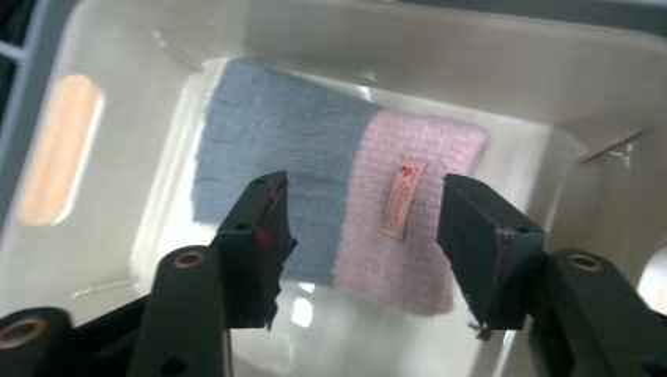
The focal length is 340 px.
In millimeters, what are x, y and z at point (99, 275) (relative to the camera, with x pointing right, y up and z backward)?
(-147, -55, -212)

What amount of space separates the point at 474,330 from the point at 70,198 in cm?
22.6

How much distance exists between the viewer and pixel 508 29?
0.354 ft

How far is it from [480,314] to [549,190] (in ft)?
0.348

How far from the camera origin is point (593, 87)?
119mm

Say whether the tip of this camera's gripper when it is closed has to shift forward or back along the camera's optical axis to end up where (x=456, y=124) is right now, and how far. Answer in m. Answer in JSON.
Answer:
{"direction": "forward", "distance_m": 0.053}

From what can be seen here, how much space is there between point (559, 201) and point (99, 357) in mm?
177

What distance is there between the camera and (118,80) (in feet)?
0.637

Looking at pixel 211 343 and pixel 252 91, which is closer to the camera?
pixel 211 343

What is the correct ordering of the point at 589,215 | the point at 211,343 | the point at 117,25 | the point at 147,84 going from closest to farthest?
the point at 211,343 → the point at 589,215 → the point at 117,25 → the point at 147,84

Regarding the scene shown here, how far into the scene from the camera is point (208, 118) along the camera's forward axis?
0.203 meters

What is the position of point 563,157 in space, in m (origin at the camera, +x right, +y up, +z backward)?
(0.107, 0.014, -0.158)

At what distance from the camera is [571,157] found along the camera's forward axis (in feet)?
0.514

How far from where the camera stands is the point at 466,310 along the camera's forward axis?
0.163m

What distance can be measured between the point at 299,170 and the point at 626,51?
138mm

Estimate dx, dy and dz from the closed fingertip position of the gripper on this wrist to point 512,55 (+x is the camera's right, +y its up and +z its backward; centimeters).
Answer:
(5.3, 5.4, -0.6)

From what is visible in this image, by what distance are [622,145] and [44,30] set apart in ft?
0.852

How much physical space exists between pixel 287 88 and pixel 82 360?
16.1 cm

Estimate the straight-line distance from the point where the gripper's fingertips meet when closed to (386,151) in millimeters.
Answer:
64

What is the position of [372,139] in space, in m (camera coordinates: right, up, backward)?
(0.020, 0.025, -0.174)

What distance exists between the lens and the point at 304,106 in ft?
0.627

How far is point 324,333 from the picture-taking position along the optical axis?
0.611 ft

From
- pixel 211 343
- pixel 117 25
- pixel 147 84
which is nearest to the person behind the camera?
pixel 211 343

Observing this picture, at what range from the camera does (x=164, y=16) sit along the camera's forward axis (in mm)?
185

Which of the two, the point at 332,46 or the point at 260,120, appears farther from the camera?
the point at 260,120

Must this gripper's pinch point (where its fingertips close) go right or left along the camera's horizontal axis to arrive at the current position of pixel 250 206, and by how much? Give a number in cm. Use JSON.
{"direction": "left", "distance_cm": 3.1}

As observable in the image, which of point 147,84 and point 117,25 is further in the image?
point 147,84
